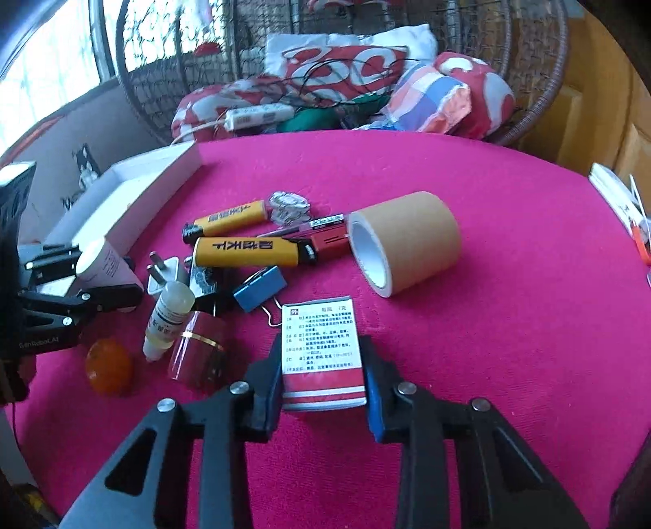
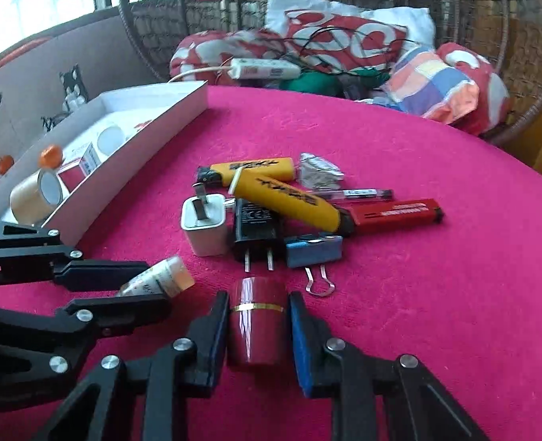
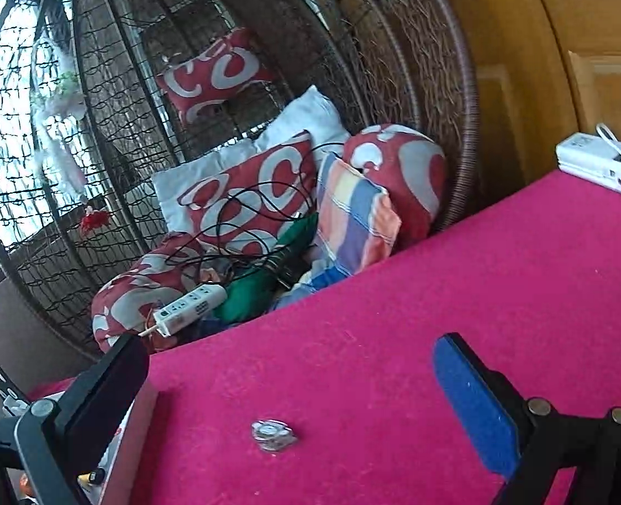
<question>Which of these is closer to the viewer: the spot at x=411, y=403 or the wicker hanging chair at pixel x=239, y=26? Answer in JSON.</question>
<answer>{"estimate": "spot at x=411, y=403"}</answer>
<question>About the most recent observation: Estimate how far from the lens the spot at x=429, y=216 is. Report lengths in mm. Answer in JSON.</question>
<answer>{"estimate_mm": 416}</answer>
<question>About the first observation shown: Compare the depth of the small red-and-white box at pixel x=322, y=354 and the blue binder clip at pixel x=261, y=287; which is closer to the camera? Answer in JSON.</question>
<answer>{"estimate": "small red-and-white box"}</answer>
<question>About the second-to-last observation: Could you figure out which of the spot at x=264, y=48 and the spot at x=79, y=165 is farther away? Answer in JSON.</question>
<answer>{"estimate": "spot at x=264, y=48"}</answer>
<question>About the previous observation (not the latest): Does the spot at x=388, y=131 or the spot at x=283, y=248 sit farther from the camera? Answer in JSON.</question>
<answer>{"estimate": "spot at x=388, y=131"}</answer>
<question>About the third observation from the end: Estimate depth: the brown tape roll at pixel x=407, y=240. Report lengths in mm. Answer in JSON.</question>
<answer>{"estimate_mm": 115}</answer>
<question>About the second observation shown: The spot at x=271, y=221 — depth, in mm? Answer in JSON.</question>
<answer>{"estimate_mm": 139}</answer>
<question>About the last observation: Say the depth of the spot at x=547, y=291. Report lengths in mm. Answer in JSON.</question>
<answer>{"estimate_mm": 259}</answer>
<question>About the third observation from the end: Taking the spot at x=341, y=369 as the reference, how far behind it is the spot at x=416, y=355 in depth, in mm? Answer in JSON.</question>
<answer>{"estimate_mm": 29}</answer>
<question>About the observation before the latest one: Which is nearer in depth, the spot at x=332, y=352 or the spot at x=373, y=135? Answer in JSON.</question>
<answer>{"estimate": "spot at x=332, y=352"}</answer>
